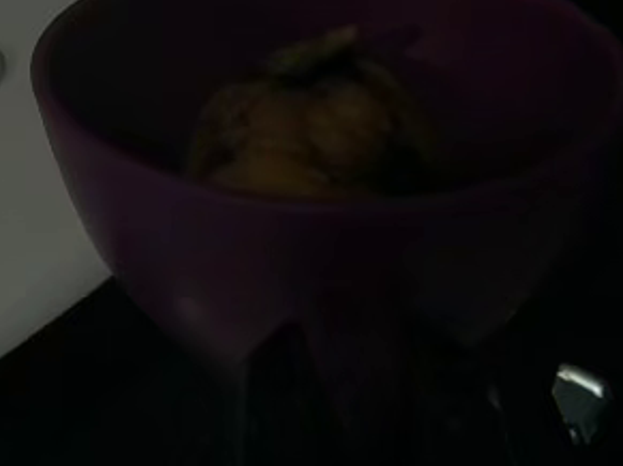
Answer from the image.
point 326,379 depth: 98mm
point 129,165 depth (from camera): 101mm
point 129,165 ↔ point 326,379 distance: 33mm
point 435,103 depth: 180mm
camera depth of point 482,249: 101mm
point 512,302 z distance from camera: 116mm
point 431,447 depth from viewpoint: 80mm
